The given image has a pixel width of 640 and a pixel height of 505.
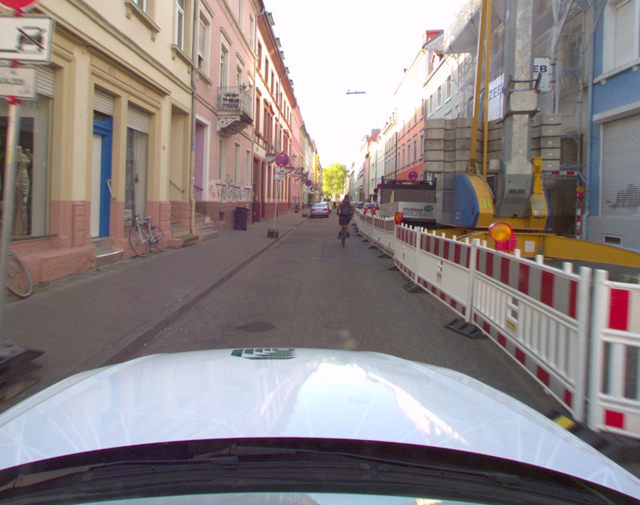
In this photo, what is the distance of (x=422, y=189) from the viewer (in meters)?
19.0

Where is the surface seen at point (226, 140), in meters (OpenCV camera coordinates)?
(-3.94, -4.59, 15.45)

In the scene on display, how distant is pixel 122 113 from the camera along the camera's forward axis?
7.39 m

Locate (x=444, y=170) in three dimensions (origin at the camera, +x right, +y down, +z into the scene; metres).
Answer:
(3.28, -2.26, 11.17)

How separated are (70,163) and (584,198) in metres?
14.1

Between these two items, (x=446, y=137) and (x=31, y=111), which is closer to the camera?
(x=31, y=111)

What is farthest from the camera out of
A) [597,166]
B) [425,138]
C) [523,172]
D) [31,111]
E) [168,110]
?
[597,166]

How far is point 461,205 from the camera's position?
10148 mm

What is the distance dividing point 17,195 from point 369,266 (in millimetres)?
7250

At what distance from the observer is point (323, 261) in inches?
388

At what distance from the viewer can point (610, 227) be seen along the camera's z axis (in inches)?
476

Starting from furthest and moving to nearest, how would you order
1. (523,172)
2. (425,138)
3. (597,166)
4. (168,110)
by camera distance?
1. (597,166)
2. (425,138)
3. (168,110)
4. (523,172)

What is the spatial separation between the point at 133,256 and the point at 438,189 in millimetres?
8226

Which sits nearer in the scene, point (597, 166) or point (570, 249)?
point (570, 249)

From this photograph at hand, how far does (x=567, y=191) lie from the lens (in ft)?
47.9

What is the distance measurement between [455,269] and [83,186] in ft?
20.1

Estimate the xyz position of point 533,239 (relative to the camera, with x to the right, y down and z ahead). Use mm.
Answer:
(5430, -406, 11270)

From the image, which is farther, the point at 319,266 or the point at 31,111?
the point at 319,266

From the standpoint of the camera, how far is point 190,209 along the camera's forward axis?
457 inches

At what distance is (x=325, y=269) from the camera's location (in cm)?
858

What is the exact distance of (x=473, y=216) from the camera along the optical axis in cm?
963

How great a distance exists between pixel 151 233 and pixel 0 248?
4.32 meters

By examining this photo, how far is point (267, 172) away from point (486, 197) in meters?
18.8
